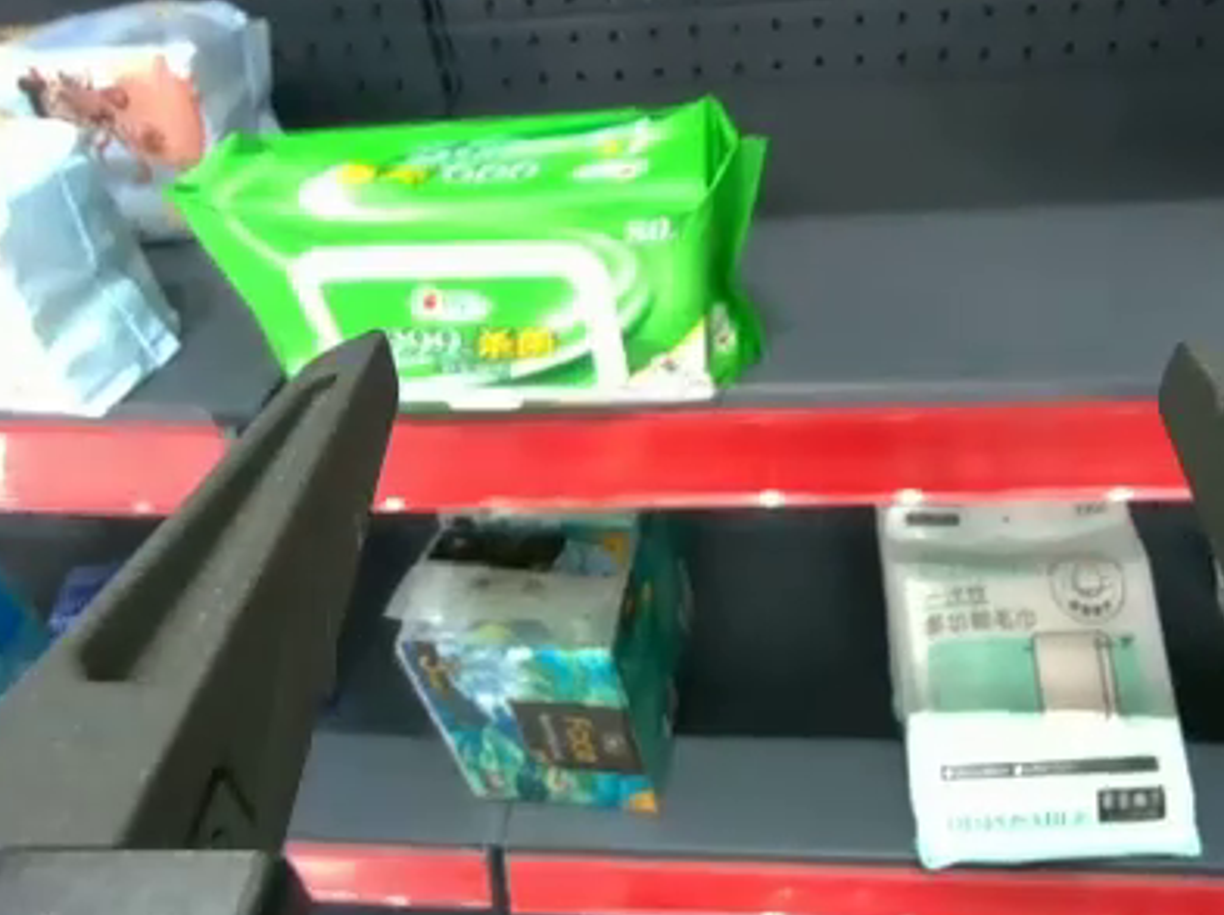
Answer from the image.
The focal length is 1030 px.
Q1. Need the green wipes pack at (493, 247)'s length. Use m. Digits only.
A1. 0.185

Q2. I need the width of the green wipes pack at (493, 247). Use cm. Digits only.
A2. 10.9

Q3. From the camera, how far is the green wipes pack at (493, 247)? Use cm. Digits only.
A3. 34.5

